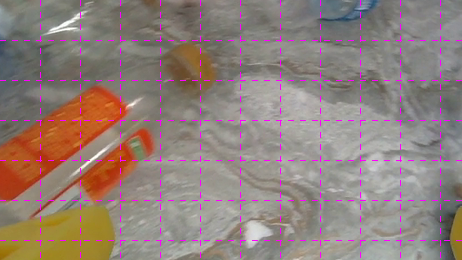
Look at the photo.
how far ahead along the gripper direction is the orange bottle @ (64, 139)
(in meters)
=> 0.087m.
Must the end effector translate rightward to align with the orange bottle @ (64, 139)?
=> No.
